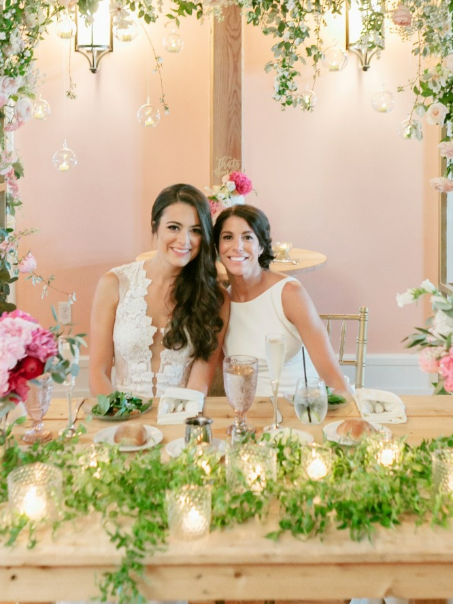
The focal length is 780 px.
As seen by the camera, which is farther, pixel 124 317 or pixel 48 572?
pixel 124 317

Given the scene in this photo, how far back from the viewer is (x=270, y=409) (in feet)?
6.69

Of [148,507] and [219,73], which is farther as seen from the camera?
[219,73]

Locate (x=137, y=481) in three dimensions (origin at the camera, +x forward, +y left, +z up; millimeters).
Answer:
(1427, 164, -331)

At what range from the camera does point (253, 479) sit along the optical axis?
1411 mm

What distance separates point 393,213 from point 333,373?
2.34 metres

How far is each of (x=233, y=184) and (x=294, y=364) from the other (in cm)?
114

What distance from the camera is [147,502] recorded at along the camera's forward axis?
136 cm

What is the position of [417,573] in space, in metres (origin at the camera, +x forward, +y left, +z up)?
(1.28, -0.32, -0.45)

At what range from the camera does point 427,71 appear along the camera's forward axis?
2.48 metres

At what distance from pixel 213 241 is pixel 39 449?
4.00ft

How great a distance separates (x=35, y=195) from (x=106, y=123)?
58 cm

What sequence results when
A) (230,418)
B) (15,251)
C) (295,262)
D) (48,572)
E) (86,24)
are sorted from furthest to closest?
(295,262), (15,251), (86,24), (230,418), (48,572)

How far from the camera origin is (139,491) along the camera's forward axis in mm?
1398

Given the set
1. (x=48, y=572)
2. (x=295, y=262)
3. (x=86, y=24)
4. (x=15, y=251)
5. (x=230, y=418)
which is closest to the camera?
(x=48, y=572)

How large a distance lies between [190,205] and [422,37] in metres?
1.00

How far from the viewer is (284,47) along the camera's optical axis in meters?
2.55

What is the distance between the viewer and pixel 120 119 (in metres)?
4.54

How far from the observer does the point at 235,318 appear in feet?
8.93

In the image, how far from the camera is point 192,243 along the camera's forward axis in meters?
2.60

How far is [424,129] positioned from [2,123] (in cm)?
261

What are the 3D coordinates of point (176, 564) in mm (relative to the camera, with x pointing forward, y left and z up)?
(1254, 81, -426)

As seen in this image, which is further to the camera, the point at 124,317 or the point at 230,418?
the point at 124,317
